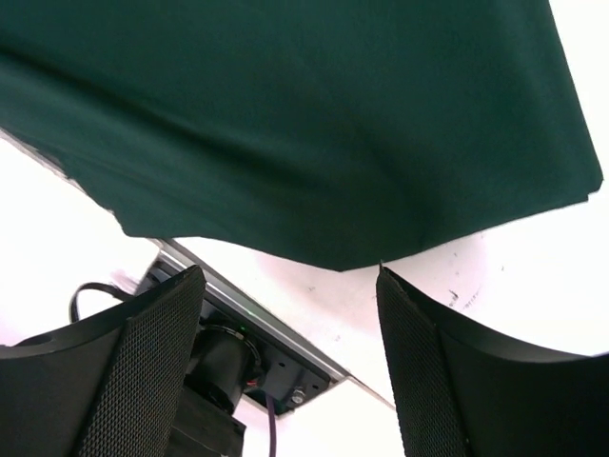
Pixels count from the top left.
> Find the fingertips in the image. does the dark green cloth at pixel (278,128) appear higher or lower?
Higher.
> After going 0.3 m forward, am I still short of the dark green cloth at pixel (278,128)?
No.
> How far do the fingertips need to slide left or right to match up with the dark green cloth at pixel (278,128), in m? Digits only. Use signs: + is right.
-0.010
